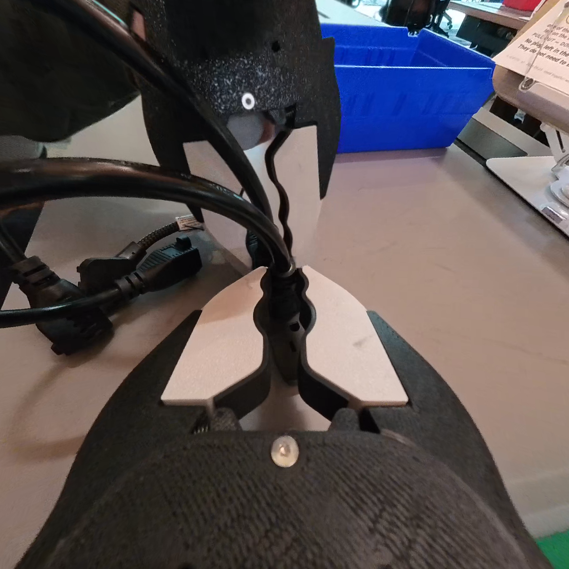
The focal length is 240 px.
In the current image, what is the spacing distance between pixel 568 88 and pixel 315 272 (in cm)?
34.8

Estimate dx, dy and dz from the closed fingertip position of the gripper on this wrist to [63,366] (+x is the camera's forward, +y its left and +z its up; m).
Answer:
(0.021, 0.153, -0.065)

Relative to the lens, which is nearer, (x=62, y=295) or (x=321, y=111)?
(x=321, y=111)

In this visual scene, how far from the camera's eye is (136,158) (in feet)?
1.023

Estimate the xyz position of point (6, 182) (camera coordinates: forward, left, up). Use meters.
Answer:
(0.047, 0.055, 0.020)

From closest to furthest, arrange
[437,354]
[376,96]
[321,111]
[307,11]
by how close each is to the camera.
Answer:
[307,11], [321,111], [437,354], [376,96]

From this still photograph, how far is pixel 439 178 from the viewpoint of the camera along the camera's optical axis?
0.339m

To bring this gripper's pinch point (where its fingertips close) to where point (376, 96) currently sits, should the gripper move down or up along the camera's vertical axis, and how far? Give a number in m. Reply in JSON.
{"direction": "up", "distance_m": 0.224}

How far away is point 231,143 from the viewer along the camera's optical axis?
0.092m

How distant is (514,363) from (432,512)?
0.219m

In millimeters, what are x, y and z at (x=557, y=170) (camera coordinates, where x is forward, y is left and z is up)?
(359, -412, 171)

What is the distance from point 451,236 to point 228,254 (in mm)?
257

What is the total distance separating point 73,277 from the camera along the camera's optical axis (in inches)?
8.10

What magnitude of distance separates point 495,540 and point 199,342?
7.9 cm

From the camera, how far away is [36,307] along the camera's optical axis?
145 millimetres

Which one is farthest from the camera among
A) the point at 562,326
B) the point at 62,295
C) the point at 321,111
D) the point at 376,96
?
the point at 376,96

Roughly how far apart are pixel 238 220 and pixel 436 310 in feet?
0.674

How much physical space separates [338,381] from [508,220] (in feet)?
1.198

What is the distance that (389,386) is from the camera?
0.220ft

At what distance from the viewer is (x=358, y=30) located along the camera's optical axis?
0.396 meters

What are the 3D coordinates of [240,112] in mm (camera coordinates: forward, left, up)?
(111, 21, 80)

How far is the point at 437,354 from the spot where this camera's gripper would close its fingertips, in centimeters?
14.6

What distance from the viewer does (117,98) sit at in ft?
0.558

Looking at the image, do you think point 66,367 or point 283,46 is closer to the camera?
point 283,46

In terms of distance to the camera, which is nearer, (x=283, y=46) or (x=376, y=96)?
(x=283, y=46)

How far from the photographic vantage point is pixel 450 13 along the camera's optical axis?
392.8cm

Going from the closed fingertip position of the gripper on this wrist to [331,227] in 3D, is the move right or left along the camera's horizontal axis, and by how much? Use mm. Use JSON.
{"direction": "right", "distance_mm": 52}
